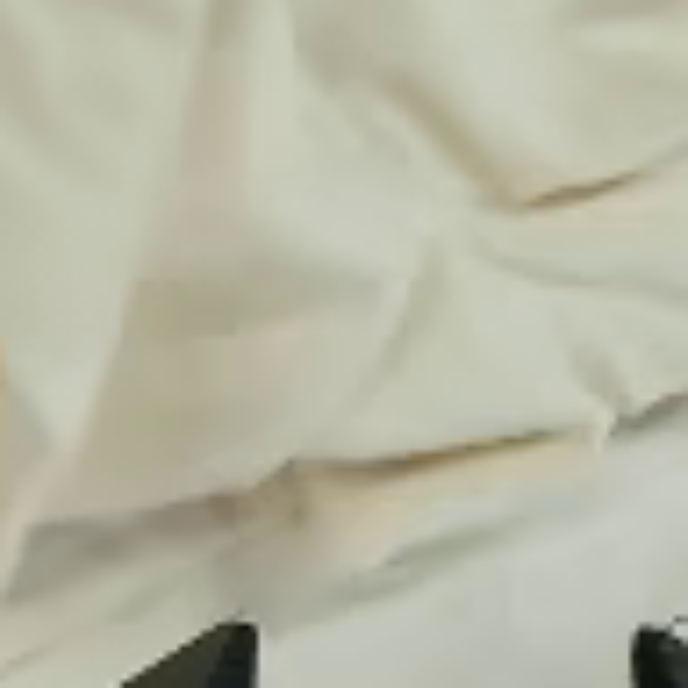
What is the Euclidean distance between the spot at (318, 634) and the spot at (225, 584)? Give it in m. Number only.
0.026

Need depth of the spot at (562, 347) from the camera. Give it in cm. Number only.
34.7

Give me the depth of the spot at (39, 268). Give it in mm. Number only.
288

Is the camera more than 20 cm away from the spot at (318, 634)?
Yes.

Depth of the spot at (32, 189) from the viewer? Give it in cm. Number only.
28.3

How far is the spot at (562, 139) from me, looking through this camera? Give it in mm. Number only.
333

